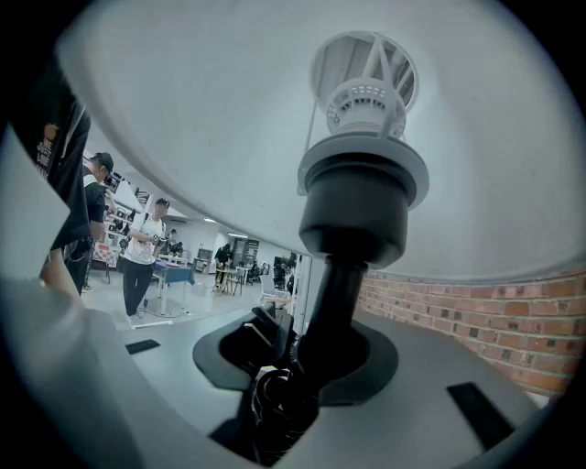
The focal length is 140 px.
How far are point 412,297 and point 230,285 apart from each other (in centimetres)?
448.5

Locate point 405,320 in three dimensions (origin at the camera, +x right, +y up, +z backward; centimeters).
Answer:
(71.3, -55.7, -66.6)

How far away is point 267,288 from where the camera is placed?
2.560 meters

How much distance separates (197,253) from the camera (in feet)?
13.520

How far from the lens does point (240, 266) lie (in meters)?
4.389

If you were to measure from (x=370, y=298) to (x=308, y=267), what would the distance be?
0.670 meters

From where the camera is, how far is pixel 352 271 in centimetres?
6.0

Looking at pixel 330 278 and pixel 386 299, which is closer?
pixel 330 278

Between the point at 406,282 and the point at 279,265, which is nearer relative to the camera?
the point at 406,282

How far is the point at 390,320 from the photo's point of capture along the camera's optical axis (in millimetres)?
792

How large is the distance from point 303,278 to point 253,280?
3.535 meters

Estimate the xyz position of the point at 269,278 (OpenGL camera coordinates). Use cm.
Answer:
(-53.1, -92.2, -280.2)

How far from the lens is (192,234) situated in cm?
420.5

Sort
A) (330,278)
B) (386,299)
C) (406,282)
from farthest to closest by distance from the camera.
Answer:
1. (386,299)
2. (406,282)
3. (330,278)

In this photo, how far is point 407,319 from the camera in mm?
645

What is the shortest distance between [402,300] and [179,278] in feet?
9.575

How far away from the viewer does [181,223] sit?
4.167 meters

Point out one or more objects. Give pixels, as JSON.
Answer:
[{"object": "shade", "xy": [184, 111]}]
